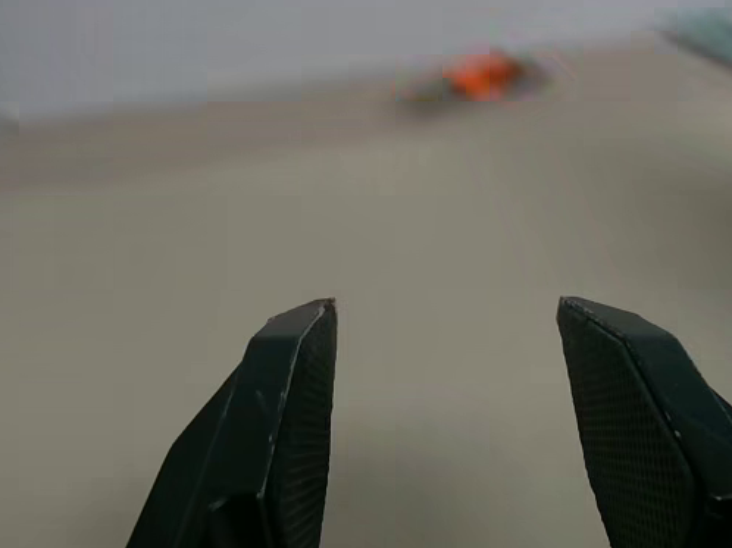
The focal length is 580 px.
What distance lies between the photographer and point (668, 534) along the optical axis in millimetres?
63

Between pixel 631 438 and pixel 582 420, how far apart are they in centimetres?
2.4

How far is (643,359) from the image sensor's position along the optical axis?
0.233ft

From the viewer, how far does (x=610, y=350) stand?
0.08m

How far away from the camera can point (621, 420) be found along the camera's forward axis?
75 millimetres

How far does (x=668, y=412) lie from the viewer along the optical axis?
0.06 meters

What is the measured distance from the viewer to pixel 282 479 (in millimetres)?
65

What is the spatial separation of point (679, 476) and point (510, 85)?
49.1 centimetres

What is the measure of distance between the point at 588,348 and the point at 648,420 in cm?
2.3

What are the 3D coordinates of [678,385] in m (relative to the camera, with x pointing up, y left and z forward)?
(-0.013, -0.037, 0.067)

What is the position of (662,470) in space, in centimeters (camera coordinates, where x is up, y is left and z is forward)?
(-2.2, -3.3, 6.4)

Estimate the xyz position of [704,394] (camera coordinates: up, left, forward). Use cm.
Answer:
(-1.4, -4.0, 6.6)

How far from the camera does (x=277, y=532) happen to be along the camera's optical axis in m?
0.06

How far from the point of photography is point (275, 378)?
2.83 inches

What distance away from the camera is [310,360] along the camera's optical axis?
0.269 ft
